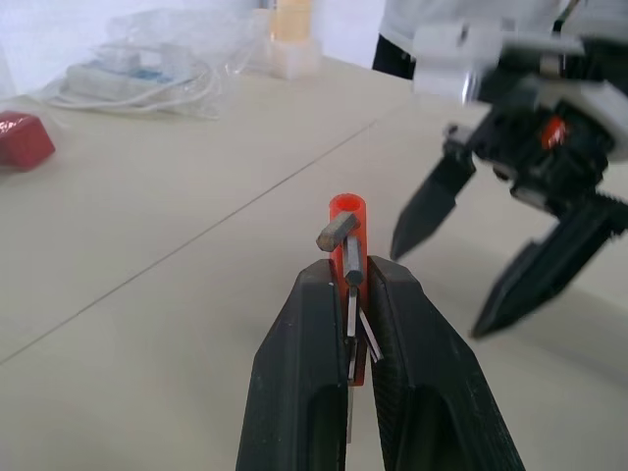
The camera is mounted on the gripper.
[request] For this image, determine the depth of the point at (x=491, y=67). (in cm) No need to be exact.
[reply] 14 cm
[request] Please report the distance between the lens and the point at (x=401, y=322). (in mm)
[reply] 67 mm
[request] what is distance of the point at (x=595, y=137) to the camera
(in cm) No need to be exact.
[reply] 15 cm
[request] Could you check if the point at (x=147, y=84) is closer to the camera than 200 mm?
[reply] no
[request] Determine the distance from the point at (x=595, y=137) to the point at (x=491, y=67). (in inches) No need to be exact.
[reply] 2 in
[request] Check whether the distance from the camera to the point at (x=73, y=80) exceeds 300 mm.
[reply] yes
